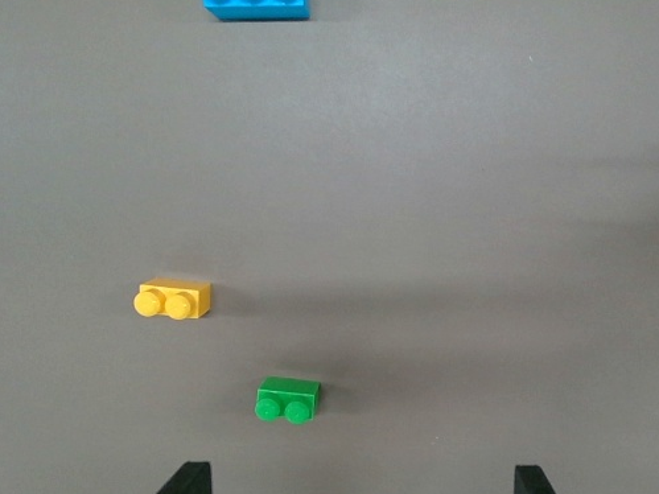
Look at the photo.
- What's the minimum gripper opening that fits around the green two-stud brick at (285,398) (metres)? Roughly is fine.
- 0.06 metres.
